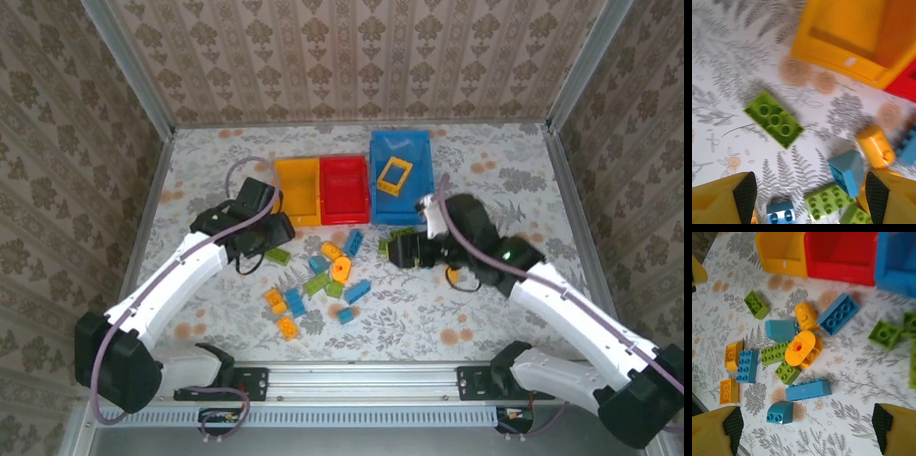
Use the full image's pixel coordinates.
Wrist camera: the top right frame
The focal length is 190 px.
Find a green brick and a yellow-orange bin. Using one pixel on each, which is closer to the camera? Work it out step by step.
Green brick: at (773, 119), depth: about 20.7 cm
Yellow-orange bin: at (864, 33), depth: about 25.2 cm
Compare the depths: 20.7 < 25.2
Answer: green brick
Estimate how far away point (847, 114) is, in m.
0.251
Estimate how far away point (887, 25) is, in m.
0.243
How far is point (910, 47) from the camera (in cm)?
19.0
